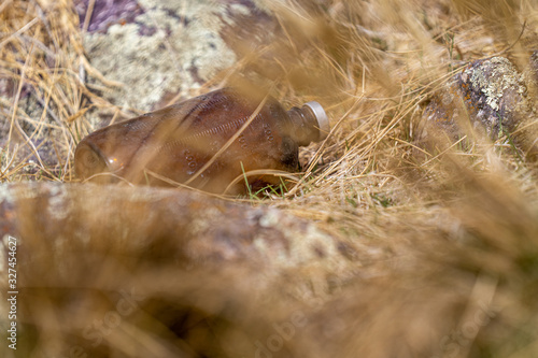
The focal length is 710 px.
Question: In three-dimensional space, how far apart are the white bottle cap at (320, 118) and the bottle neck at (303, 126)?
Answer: Roughly 1.5 centimeters.

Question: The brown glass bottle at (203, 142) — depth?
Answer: Roughly 49.5 centimeters.

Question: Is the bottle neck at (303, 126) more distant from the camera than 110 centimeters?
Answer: No.

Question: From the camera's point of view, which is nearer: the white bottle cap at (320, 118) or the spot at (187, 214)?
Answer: The spot at (187, 214).

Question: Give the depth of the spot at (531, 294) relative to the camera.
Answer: Roughly 32.2 centimeters.

